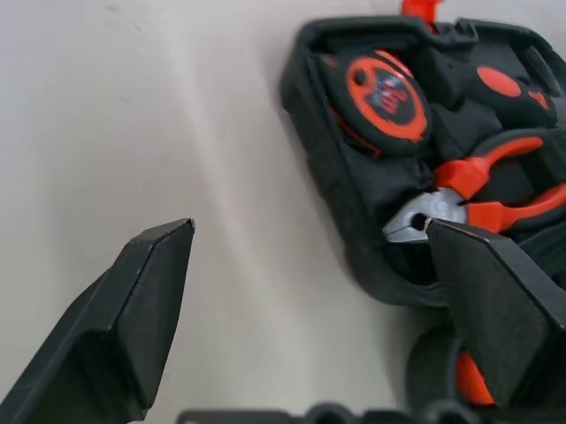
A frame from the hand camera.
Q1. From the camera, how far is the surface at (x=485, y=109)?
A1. 21.7 centimeters.

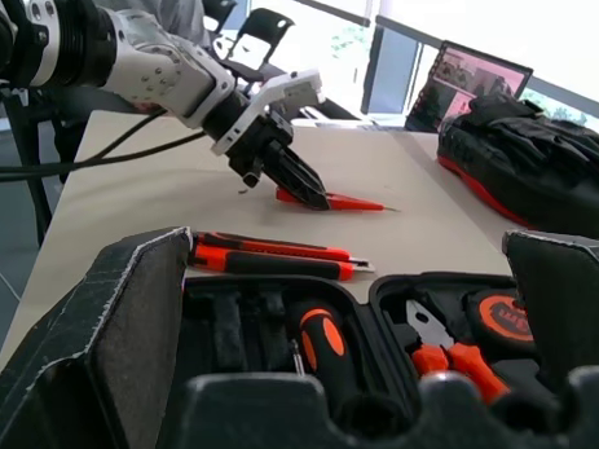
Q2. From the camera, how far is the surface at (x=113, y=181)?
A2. 48.1 centimeters.

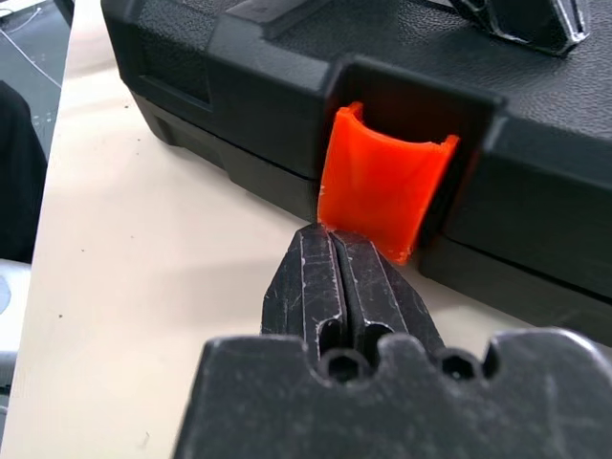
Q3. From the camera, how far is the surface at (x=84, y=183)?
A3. 15.1 centimeters.

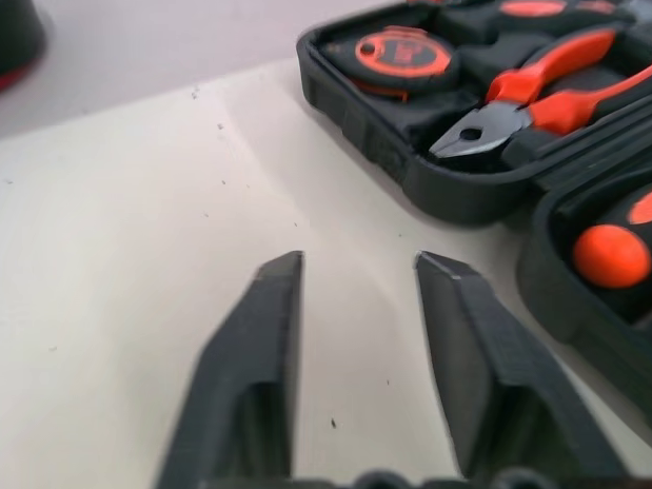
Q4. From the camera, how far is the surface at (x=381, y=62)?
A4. 20.9 centimeters.

